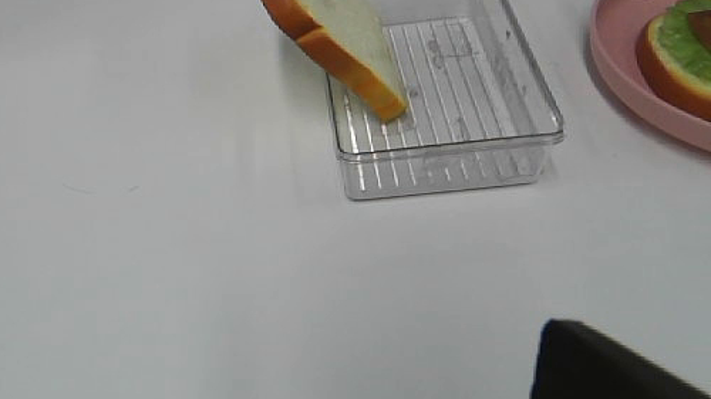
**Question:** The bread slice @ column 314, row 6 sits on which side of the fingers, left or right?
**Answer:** Right

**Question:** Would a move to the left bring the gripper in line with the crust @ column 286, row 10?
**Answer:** Nope

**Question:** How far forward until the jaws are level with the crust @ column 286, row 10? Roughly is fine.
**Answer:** 13 inches

